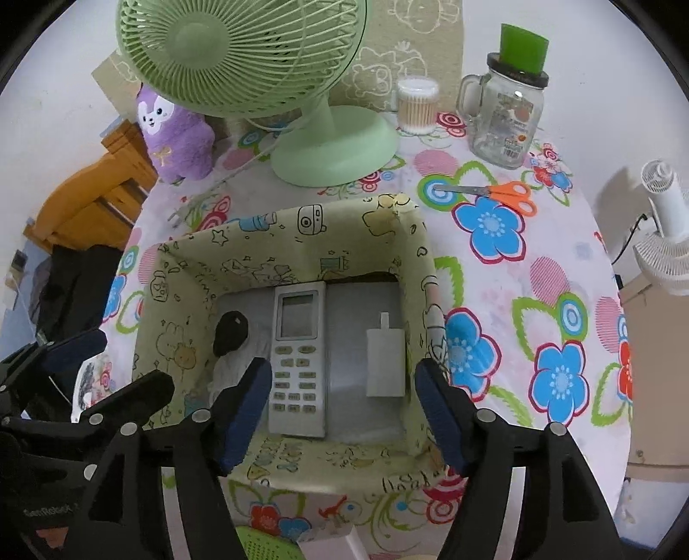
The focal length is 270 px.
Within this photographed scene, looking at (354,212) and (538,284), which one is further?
(538,284)

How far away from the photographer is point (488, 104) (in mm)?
203

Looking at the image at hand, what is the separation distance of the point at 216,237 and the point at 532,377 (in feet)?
0.904

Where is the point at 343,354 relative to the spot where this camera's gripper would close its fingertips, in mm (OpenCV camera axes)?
(0, 12, 81)

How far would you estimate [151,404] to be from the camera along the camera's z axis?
9.1cm

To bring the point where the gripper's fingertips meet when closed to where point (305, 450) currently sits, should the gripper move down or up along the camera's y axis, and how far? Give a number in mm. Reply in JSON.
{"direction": "down", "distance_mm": 59}

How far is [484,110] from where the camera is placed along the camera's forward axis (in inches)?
8.42

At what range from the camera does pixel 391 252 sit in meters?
0.184

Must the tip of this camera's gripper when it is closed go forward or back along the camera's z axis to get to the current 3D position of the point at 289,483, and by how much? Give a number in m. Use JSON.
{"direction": "back", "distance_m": 0.031}

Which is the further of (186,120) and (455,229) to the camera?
(186,120)

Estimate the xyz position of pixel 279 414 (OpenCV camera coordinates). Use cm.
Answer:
(-4.7, 8.9, 17.9)

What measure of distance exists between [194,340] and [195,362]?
0.019m

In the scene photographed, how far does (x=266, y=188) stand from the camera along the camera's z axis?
1.014ft

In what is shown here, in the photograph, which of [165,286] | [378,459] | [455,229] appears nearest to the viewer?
[378,459]

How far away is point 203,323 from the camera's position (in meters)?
0.210

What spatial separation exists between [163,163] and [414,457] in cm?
47.4

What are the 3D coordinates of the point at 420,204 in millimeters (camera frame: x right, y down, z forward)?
(82, -95, 260)

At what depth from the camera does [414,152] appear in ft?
0.960

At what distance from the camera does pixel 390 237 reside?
17.0 centimetres

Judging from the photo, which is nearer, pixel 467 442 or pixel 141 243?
pixel 467 442

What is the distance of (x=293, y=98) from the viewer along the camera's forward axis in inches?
7.04

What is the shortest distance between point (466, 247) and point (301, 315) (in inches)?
6.55

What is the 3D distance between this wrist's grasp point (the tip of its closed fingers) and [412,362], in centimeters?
4.9

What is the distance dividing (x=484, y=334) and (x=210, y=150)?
44.1cm

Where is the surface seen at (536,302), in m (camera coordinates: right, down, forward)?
(0.182, 0.007, 0.201)

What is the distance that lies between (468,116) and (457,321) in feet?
0.871

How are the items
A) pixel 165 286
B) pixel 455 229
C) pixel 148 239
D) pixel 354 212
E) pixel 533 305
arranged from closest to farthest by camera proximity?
pixel 354 212 < pixel 165 286 < pixel 533 305 < pixel 455 229 < pixel 148 239
